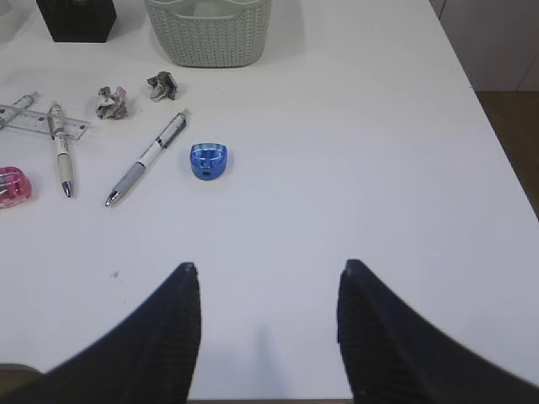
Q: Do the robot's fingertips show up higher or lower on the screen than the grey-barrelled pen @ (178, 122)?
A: Lower.
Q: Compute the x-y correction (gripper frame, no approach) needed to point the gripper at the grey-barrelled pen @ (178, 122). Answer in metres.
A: Left by 0.092 metres; down by 0.054 metres.
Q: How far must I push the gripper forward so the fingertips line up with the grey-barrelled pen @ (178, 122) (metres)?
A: Approximately 0.356 metres.
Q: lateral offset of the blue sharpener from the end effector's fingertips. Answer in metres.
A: Left by 0.055 metres.
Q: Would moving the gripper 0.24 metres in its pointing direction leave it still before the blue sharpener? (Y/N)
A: Y.
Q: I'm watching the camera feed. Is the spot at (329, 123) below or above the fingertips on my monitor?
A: Above.
